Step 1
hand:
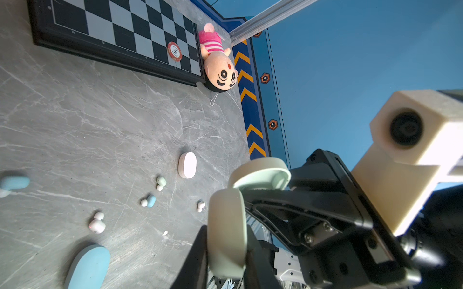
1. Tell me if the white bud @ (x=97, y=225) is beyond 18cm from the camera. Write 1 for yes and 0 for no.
1
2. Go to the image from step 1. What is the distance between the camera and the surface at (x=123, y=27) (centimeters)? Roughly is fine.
~28cm
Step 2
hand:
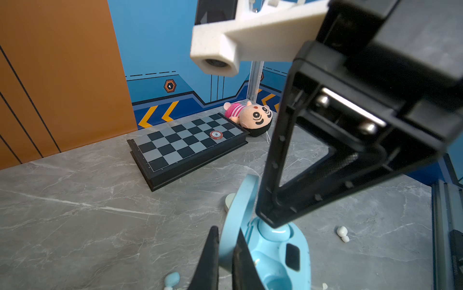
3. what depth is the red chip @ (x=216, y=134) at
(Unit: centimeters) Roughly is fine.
~49cm
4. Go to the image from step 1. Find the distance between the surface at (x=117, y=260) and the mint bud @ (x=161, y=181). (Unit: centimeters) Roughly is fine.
~13cm
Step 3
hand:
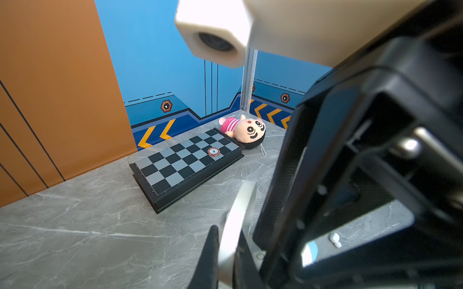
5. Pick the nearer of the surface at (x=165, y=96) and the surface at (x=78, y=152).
The surface at (x=78, y=152)
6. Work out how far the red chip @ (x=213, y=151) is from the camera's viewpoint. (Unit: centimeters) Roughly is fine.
~52cm
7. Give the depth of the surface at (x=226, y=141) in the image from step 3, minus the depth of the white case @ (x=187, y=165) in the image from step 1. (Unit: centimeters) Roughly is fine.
19cm
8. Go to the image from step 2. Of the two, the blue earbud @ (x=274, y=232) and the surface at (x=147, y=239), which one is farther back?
The surface at (x=147, y=239)
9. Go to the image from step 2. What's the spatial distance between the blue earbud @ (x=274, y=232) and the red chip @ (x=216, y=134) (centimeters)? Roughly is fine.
~40cm
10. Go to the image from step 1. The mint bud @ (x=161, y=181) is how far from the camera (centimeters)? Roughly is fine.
~33cm
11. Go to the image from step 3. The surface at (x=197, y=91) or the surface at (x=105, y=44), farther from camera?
The surface at (x=197, y=91)
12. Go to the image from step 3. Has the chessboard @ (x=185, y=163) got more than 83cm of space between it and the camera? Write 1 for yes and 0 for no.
0
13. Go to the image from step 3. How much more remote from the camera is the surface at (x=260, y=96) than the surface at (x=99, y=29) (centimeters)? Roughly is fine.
~47cm
